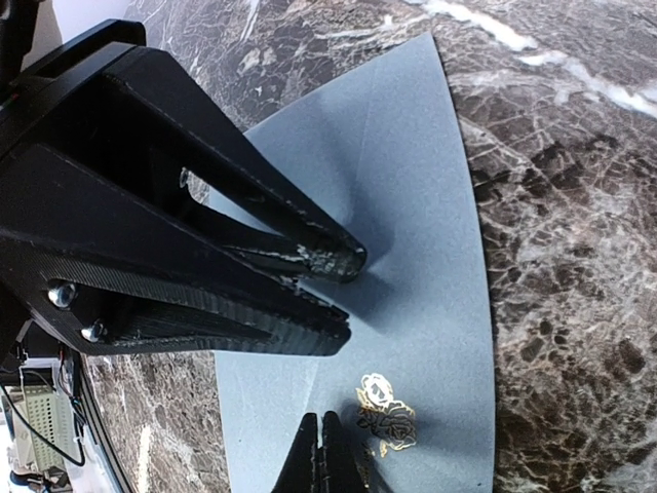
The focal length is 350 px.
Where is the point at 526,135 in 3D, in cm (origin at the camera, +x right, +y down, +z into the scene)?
(4.7, -2.6, 6.8)

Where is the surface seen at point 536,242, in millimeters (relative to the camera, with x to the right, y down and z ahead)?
(47, -1, 66)

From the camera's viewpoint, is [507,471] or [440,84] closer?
[507,471]

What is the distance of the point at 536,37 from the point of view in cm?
6.5

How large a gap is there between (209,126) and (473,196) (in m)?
0.06

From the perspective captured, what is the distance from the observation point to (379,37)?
0.10m

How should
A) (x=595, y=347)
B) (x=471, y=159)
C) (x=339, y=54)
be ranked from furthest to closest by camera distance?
(x=339, y=54), (x=471, y=159), (x=595, y=347)

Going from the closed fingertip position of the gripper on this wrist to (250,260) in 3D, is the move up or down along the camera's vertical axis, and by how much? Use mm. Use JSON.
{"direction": "up", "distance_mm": 48}

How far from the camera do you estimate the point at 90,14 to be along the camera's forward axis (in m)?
0.41

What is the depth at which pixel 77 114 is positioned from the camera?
6.3 cm

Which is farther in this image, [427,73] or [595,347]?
[427,73]

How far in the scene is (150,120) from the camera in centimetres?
6.9

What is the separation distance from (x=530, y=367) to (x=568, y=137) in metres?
0.05

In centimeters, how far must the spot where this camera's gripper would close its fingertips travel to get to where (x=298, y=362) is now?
2.2

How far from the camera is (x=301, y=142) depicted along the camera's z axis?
0.381 ft

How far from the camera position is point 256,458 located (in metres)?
0.12

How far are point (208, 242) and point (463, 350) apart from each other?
2.35 inches

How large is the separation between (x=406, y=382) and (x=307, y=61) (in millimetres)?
112

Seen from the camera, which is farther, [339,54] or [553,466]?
[339,54]

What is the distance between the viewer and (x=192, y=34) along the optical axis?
0.653ft

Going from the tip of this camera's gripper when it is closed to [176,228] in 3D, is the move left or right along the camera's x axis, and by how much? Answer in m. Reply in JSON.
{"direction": "left", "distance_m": 0.025}

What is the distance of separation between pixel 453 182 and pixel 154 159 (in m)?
0.07

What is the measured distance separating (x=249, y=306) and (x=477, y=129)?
0.07 m

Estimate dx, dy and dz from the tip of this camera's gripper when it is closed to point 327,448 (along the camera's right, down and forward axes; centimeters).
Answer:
(0.2, -0.6, -2.1)

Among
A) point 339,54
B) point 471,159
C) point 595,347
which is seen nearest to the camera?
point 595,347

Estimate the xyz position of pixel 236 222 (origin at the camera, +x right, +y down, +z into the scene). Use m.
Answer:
(-0.024, -0.007, 0.102)

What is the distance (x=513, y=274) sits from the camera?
0.07m
